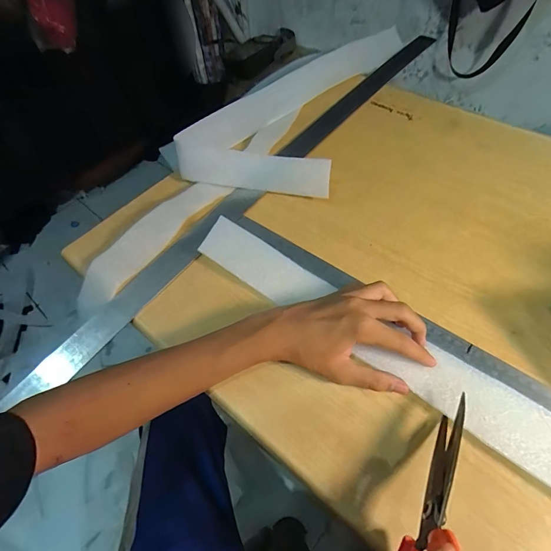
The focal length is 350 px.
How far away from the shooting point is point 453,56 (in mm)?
1147

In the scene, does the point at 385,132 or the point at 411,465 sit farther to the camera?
the point at 385,132

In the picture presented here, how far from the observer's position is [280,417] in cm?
30.9

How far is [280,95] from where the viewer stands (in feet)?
1.832

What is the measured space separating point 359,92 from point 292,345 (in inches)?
19.51

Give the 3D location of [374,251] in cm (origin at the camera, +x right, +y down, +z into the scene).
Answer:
(11.6, -2.8, 40.7)

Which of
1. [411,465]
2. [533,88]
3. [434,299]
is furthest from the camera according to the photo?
[533,88]

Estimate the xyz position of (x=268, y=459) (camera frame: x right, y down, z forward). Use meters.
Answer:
(-0.018, 0.490, 0.930)

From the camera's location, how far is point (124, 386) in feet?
0.961

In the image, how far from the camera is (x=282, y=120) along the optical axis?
556mm

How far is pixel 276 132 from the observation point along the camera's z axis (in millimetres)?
542

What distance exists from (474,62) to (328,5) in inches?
22.93

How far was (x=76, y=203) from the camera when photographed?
1.701 metres

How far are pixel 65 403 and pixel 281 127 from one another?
18.20 inches

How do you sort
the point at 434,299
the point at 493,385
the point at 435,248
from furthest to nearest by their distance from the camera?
the point at 435,248 → the point at 434,299 → the point at 493,385

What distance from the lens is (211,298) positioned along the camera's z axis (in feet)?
1.253

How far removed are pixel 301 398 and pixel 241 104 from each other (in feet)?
1.436

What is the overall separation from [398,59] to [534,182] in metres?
0.362

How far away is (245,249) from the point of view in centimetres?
39.9

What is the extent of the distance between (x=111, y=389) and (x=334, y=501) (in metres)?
0.201

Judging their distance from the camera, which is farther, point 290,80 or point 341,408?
point 290,80

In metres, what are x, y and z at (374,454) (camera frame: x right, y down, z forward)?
(0.082, 0.148, 0.288)
